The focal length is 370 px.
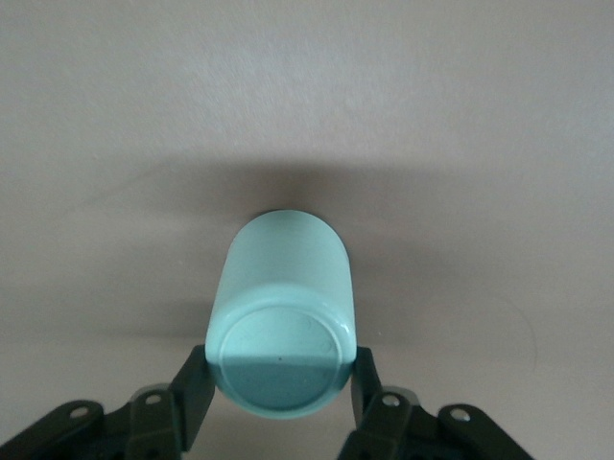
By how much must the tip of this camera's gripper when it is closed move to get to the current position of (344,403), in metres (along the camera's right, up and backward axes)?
(0.033, -0.050, -0.072)

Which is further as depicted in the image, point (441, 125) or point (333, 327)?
point (441, 125)

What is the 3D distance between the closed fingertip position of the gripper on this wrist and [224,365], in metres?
0.04

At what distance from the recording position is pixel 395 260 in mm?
213

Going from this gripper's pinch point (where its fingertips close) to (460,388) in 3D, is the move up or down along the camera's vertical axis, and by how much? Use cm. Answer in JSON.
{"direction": "down", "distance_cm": 4.1}

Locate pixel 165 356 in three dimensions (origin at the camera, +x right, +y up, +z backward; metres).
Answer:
(-0.087, -0.076, -0.223)

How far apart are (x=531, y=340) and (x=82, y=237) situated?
273 millimetres

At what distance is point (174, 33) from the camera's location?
18.0cm

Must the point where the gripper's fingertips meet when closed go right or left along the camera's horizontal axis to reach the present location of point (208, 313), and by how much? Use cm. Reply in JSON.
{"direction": "left", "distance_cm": 4.8}

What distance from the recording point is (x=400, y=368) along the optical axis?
0.756ft

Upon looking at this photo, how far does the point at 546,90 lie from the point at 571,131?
2.7 centimetres

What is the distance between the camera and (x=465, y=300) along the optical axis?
22.1 cm

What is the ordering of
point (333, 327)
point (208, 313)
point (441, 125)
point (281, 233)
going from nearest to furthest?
1. point (333, 327)
2. point (281, 233)
3. point (441, 125)
4. point (208, 313)

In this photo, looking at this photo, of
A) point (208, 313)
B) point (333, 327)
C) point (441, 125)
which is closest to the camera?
point (333, 327)

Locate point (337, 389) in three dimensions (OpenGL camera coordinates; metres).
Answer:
(0.011, -0.060, -0.141)

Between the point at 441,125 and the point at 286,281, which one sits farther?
the point at 441,125

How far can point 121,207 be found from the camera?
200mm

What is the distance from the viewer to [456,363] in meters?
0.23

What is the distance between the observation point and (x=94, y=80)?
184 millimetres

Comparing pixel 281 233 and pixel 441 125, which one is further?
pixel 441 125

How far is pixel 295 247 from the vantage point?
0.532ft

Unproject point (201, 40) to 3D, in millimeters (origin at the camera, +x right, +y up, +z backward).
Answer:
(-53, 94, -182)

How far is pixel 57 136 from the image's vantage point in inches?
7.48

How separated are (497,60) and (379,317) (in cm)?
15.3

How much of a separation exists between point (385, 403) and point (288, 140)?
0.441ft

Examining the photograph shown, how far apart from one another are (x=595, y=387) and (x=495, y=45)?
22.3 centimetres

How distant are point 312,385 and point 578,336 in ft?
0.62
